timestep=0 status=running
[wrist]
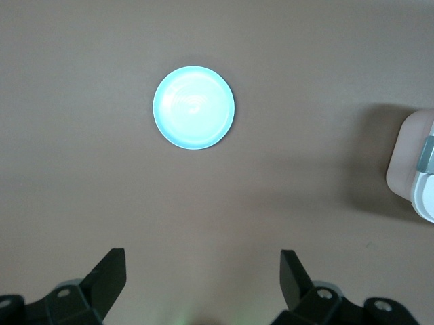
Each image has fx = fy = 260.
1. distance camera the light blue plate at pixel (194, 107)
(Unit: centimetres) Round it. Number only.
60
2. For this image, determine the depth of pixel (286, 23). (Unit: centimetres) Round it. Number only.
57
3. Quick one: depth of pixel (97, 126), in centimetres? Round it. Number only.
62
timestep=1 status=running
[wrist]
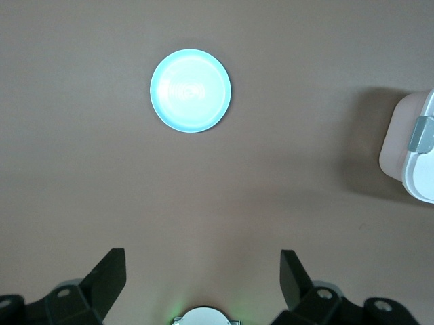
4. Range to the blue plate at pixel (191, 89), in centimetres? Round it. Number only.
60
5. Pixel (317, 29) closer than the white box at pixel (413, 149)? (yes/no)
No
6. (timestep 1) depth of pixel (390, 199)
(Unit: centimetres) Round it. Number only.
65
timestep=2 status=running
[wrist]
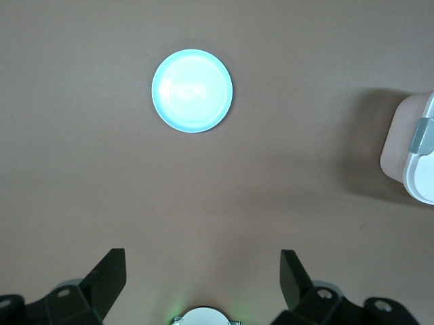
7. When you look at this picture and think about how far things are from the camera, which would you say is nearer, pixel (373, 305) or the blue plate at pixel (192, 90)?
pixel (373, 305)
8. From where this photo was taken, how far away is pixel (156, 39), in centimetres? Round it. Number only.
59
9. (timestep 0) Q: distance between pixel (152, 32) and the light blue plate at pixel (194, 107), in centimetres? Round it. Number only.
19
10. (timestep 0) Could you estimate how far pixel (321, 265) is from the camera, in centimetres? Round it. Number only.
66
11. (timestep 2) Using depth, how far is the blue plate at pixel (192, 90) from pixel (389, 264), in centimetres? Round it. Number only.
67
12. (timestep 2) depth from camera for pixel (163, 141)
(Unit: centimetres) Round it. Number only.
64
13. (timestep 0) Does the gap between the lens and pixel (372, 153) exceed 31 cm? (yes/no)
Yes
